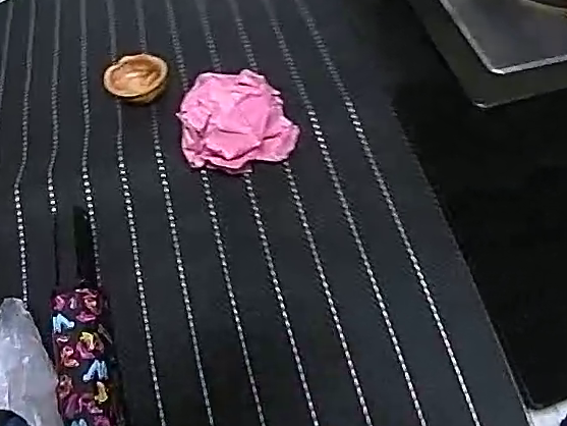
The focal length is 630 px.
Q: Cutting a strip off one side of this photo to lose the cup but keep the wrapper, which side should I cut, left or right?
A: right
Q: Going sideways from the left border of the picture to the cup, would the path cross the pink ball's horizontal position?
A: no
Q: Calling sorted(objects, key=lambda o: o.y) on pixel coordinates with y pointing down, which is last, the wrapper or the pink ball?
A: the wrapper
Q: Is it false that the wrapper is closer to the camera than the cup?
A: no
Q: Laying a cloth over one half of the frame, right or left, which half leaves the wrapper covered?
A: left
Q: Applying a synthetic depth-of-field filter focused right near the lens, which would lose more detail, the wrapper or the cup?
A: the cup
